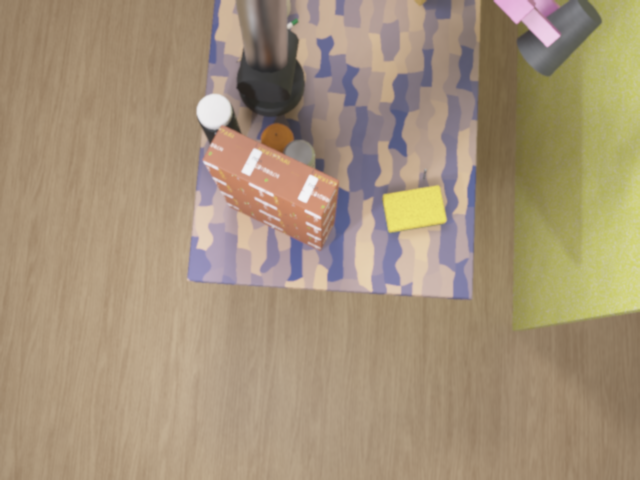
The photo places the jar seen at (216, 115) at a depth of 1.2 m.
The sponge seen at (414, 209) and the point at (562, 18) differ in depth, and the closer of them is the point at (562, 18).
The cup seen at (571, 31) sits 1.0 m from the camera.
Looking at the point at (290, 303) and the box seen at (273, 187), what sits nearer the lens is the box seen at (273, 187).
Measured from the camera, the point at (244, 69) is 1.2 m away.
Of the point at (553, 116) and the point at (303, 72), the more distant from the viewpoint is the point at (553, 116).
